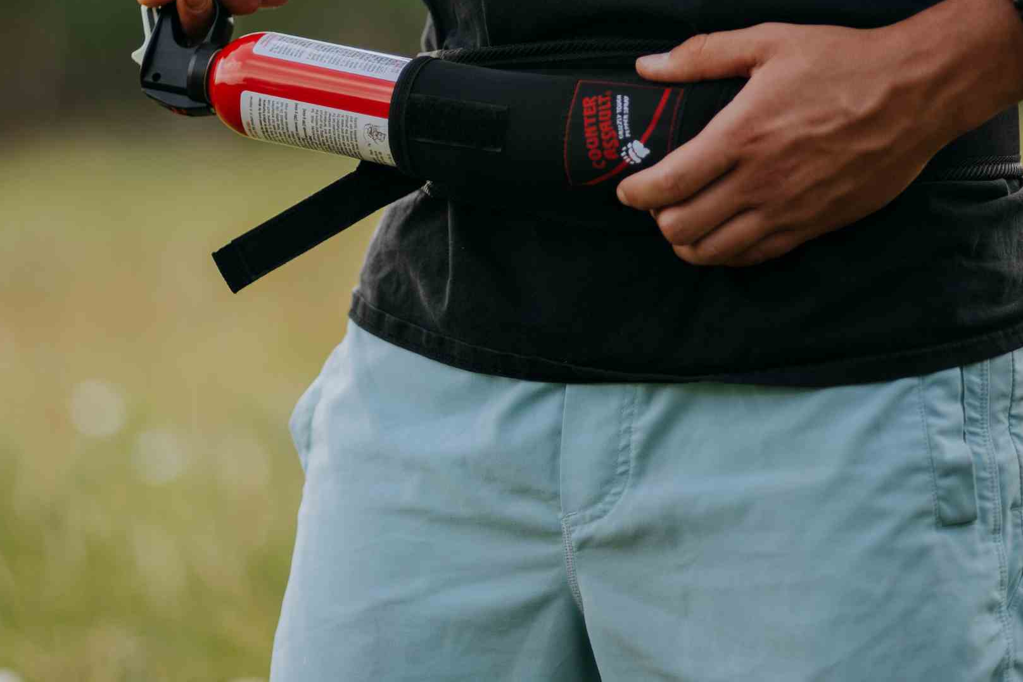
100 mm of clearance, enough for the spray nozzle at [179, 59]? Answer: Yep.
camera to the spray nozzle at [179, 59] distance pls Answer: 1.162 m.
